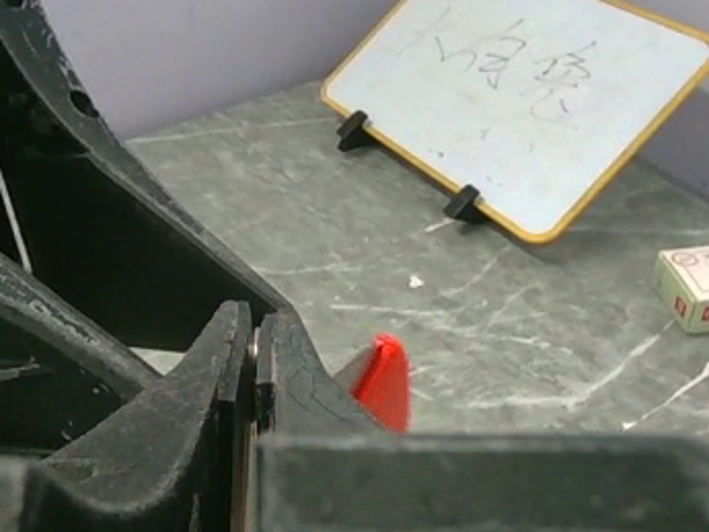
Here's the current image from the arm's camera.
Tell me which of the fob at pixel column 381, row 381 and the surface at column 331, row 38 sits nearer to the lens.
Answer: The fob at pixel column 381, row 381
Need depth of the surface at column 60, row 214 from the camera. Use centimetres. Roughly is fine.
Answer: Approx. 20 cm
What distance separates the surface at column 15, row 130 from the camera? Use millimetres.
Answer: Approx. 197 mm
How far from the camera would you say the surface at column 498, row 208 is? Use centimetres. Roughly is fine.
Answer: Approx. 64 cm
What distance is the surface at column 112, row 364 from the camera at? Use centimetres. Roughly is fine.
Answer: Approx. 15 cm
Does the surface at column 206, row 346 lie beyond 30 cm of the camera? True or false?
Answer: False
